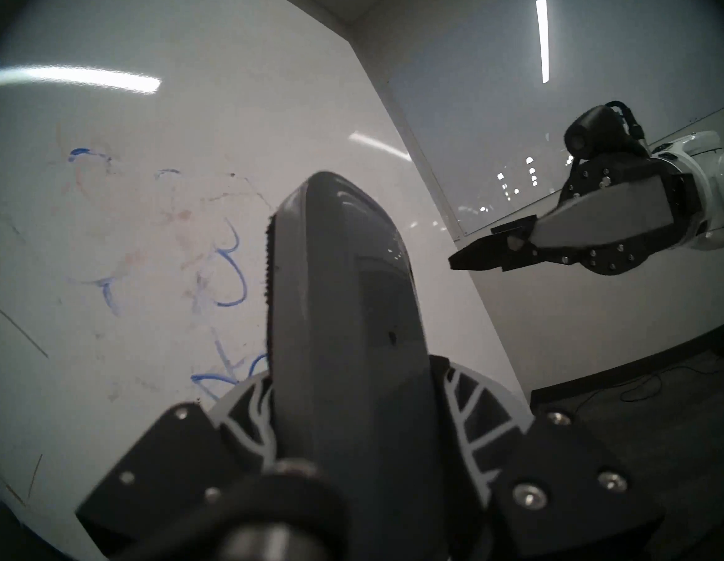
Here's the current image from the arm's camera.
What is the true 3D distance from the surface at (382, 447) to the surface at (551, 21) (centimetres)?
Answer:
About 235.6 cm
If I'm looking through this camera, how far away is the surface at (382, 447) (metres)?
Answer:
About 0.068 m
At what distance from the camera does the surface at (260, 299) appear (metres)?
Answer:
About 0.258 m
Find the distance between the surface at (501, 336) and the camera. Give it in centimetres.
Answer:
About 195.3 cm
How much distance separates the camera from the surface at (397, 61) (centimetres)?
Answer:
About 198.8 cm
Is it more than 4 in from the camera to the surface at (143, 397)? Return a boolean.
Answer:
True
